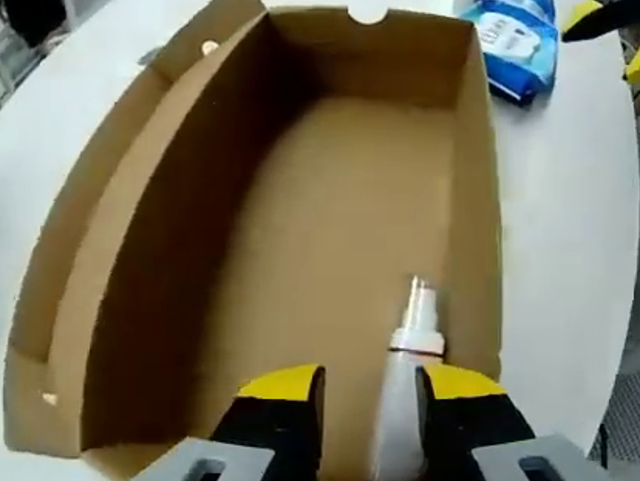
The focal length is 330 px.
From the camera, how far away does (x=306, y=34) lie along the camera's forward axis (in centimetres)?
20.7

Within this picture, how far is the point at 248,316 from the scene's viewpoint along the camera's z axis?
0.645 feet

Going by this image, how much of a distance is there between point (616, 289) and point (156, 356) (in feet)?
0.997

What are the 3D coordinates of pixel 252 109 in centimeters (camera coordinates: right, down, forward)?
(-5.1, -9.3, 22.0)

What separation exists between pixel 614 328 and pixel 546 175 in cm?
13.2

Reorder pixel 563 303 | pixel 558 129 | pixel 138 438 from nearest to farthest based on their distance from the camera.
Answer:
pixel 138 438 < pixel 563 303 < pixel 558 129

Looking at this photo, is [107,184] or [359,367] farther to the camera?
[107,184]

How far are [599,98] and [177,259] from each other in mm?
422

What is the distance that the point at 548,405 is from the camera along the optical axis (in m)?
0.145

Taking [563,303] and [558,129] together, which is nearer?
[563,303]

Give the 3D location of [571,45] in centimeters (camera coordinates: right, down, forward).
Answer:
(32.1, -26.0, 27.7)

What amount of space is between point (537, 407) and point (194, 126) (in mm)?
261

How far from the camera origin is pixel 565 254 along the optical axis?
0.181m

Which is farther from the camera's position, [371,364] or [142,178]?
[371,364]

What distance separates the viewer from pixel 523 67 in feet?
0.655

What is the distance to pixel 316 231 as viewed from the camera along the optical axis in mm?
214

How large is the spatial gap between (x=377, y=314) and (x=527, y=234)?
11.8cm

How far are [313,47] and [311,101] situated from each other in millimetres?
54

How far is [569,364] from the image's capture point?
15.2cm

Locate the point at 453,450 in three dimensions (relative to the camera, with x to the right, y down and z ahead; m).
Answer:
(0.028, 0.049, 0.059)

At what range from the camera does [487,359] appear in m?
0.097

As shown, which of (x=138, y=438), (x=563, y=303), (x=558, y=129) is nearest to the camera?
(x=138, y=438)

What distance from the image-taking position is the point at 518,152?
219 mm
